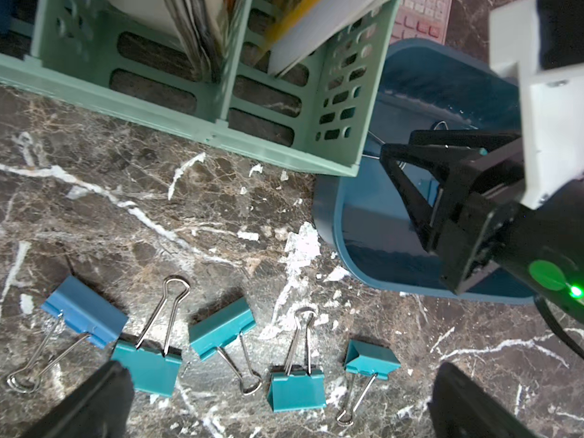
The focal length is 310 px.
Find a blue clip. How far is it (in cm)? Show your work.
Location: (90, 314)
Edges: (55, 290), (118, 337)
Size in pixels = √((118 − 55)² + (337 − 290)²) = 79 px
Physical size ≈ 5.0 cm
Distance from the camera = focal length × physical size / size in pixels = 310 × 5.0 / 79 = 19.6 cm
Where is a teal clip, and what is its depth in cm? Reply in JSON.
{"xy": [153, 367], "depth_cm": 23.7}
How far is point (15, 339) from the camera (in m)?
0.216
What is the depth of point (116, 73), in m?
0.217
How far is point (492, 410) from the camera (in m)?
0.074
